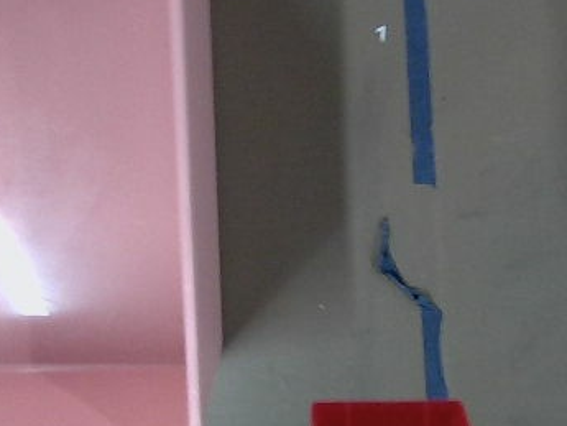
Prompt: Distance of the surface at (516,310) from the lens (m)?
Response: 0.340 m

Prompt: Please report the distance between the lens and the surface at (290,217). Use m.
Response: 0.344 m

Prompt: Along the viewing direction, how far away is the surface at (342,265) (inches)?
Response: 13.6 in

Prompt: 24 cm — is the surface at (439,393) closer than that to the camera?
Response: no

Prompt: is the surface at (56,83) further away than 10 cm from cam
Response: yes

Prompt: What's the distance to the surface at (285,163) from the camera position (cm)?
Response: 34.1 cm

